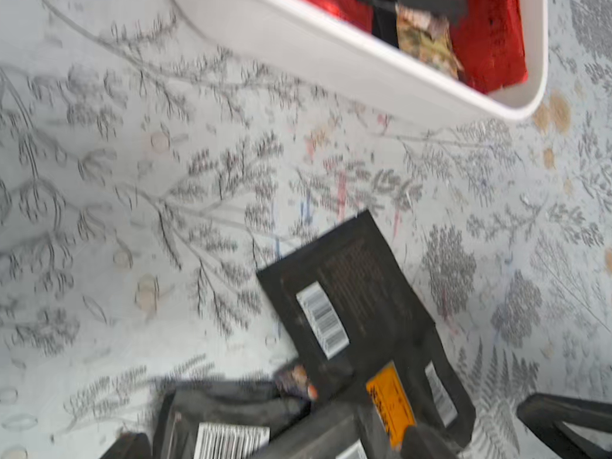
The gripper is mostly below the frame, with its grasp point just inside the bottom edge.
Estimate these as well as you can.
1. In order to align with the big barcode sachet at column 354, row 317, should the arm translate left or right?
right
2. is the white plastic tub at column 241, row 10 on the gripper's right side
no
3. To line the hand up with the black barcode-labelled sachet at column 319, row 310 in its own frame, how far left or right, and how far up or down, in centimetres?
right: 2.8 centimetres and down: 5.1 centimetres
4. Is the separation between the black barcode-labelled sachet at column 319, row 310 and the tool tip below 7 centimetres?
no
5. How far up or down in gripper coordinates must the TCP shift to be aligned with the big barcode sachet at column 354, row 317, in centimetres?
down: 5.9 centimetres
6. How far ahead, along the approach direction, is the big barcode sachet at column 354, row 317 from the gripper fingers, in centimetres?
11.7 centimetres
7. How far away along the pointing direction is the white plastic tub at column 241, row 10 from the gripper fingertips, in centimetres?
12.7 centimetres
